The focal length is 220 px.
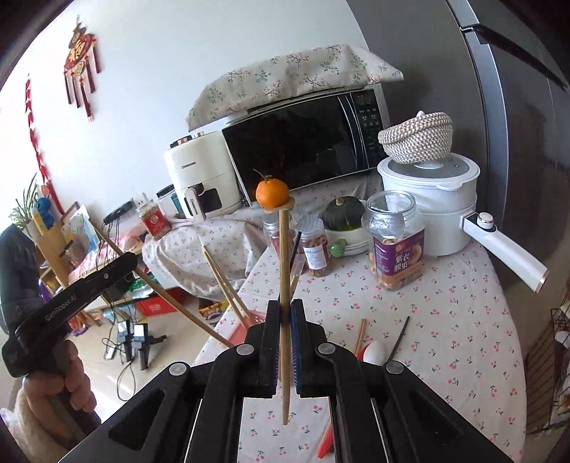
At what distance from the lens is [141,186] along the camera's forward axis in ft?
2.965

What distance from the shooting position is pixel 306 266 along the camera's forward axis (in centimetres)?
51.1

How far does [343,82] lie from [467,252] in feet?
1.681

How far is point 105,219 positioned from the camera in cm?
89.8

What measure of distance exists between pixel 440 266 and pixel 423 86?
1.782ft

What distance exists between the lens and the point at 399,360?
0.878ft

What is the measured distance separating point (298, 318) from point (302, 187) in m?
0.607

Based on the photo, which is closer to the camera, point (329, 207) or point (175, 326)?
point (329, 207)

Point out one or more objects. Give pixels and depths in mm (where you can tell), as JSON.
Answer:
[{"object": "table", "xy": [445, 320], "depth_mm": 284}, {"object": "wooden chopstick", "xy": [284, 270]}, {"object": "purple-labelled nut jar", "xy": [395, 245], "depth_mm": 320}]

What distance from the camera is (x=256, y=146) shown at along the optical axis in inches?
21.67

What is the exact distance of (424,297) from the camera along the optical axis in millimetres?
339

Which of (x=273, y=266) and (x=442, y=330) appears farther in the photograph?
(x=273, y=266)

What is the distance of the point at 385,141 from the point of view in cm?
37.9

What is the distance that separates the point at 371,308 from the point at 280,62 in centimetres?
60.7

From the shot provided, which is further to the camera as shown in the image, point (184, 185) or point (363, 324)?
point (184, 185)

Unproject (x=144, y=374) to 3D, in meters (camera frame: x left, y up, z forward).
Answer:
(0.646, -0.563, 0.728)

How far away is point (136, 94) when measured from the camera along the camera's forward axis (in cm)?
64.8

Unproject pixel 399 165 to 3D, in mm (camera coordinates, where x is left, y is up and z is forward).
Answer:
(-241, 182, 400)
